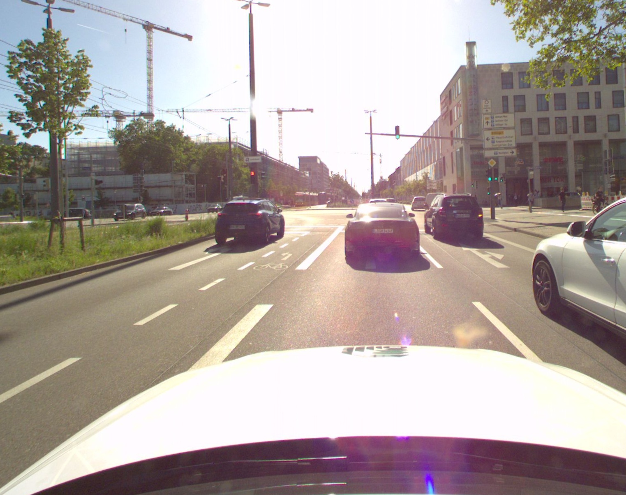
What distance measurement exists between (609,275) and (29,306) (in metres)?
7.63

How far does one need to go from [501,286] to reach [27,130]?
12.0 metres

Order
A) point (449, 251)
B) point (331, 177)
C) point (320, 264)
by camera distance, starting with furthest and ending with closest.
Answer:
point (331, 177)
point (449, 251)
point (320, 264)

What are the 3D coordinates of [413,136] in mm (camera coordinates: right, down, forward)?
(6597, -7056, 24554)

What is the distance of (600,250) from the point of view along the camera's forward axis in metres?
3.64

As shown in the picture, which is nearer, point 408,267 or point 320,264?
point 408,267

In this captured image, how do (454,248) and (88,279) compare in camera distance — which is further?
(454,248)

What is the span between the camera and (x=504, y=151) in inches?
924

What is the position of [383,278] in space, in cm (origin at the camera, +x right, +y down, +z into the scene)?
(142, 59, 774)

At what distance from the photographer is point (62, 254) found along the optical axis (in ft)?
36.9

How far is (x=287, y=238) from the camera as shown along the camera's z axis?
52.8 feet

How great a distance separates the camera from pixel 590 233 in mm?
3892

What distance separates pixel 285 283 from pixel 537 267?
4289mm

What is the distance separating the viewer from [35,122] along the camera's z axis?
11.0 m

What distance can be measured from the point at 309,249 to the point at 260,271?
140 inches

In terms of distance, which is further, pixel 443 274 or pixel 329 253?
pixel 329 253

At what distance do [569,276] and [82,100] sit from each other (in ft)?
37.9

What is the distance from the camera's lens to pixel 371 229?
9.28 meters

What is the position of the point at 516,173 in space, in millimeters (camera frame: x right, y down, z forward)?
(32017, -11241, 57809)

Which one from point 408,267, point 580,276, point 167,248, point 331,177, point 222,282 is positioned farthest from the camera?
point 331,177

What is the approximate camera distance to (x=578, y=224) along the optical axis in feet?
13.2

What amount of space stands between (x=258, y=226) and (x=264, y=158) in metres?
13.1

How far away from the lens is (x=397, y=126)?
79.5 ft
